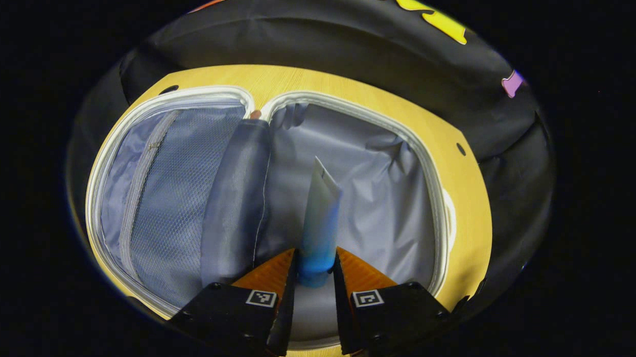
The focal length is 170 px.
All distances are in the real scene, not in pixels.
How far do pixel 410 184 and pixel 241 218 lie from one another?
0.20 m

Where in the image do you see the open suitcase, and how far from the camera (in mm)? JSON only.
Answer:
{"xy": [345, 105], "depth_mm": 187}

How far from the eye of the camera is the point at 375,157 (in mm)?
229

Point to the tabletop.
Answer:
(470,199)

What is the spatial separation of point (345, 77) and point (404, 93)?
0.18 m

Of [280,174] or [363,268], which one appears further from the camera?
[280,174]

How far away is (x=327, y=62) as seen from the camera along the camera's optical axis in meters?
0.31

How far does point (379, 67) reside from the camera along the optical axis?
0.30 metres

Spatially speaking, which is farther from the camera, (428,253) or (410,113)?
(410,113)

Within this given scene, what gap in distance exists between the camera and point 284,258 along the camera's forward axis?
11.5 centimetres

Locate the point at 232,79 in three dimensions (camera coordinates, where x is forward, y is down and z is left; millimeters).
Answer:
(256, -250, 190)

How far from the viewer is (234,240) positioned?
0.09 meters

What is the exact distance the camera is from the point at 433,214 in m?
0.15

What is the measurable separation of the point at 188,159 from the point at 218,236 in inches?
3.84

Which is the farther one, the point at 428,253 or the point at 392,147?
the point at 392,147

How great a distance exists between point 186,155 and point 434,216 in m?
0.28

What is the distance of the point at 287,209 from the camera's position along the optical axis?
16.5 centimetres

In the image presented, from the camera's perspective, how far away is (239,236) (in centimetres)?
9.4

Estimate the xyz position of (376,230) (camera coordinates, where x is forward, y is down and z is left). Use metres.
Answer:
(0.180, 0.073, -0.072)
